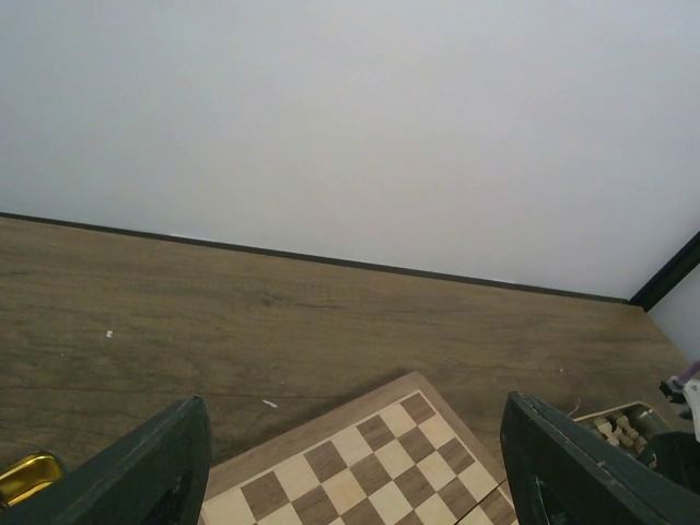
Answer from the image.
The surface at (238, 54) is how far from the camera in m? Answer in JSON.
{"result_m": 0.470}
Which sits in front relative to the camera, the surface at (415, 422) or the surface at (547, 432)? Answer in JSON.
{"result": "surface at (547, 432)"}
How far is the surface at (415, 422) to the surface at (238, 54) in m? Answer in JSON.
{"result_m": 0.441}
